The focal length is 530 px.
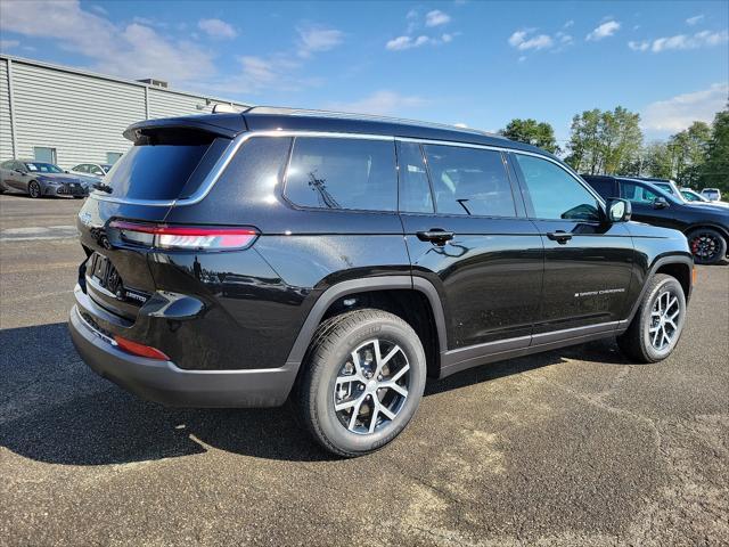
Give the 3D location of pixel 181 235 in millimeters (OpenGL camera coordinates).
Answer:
(-813, 170, -2355)

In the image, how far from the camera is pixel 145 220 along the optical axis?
2.43 m

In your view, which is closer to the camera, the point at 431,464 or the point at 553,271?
the point at 431,464

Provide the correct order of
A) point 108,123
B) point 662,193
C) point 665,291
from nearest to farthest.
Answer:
point 665,291, point 662,193, point 108,123

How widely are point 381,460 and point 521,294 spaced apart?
4.69 ft

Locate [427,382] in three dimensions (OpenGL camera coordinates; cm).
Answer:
(48, -82, -399)

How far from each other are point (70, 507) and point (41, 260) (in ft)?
23.1

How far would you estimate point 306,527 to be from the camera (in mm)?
2318

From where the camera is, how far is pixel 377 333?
9.29 feet

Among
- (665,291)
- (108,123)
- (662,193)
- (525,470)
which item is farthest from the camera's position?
(108,123)

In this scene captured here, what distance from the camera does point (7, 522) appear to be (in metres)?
2.24

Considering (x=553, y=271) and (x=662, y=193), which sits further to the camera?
(x=662, y=193)

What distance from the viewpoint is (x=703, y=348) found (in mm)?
5148

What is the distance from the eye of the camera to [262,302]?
2.47m

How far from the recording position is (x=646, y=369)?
4.51m

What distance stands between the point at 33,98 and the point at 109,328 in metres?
32.2

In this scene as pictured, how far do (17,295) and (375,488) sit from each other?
5.27 metres

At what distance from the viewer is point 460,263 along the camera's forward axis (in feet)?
10.3

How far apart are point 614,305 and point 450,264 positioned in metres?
1.88

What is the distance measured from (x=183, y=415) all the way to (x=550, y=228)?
108 inches

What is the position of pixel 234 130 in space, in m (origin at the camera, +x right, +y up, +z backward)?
(-0.63, 0.70, -2.58)

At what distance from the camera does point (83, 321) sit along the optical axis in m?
2.96

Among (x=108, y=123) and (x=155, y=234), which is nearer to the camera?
(x=155, y=234)
